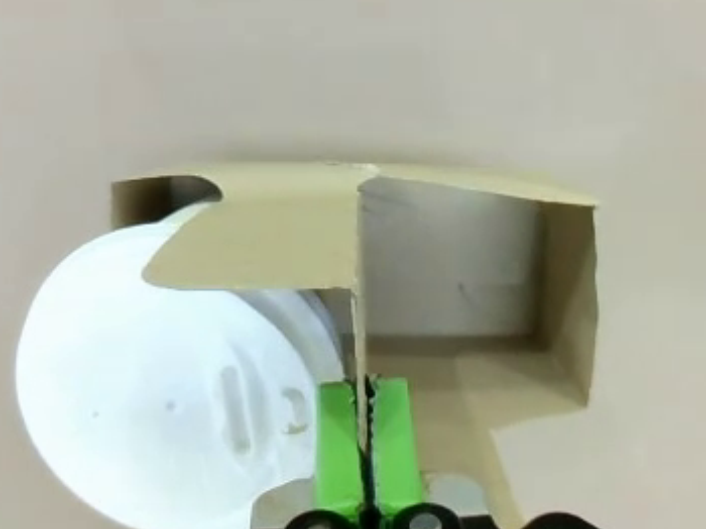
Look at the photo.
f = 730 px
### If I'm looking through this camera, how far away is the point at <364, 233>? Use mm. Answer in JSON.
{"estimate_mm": 486}

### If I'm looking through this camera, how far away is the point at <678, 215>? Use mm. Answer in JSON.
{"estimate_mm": 479}

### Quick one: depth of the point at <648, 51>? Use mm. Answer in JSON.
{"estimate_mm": 461}

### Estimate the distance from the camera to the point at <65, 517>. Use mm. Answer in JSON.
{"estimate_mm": 520}

